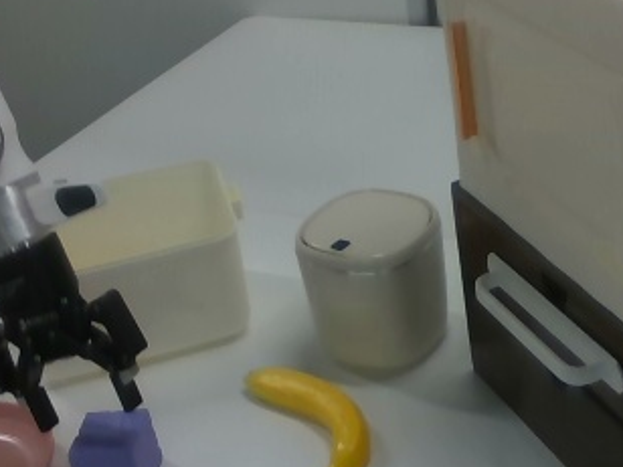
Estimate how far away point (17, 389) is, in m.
1.08
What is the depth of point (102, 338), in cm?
105.7
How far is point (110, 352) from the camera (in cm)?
106.1
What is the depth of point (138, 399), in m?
1.06
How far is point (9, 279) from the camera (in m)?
1.01
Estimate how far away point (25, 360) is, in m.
1.06
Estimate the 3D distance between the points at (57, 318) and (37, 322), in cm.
2.1
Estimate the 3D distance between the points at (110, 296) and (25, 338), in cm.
8.5
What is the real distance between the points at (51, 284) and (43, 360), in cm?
7.9
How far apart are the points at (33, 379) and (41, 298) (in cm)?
10.8
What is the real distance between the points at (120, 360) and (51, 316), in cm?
6.9
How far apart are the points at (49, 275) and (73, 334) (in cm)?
5.5
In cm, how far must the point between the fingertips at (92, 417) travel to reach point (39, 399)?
5.2
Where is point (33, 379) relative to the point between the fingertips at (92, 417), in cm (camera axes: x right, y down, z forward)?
-5.5, -3.3, 1.0
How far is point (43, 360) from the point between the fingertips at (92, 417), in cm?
6.6
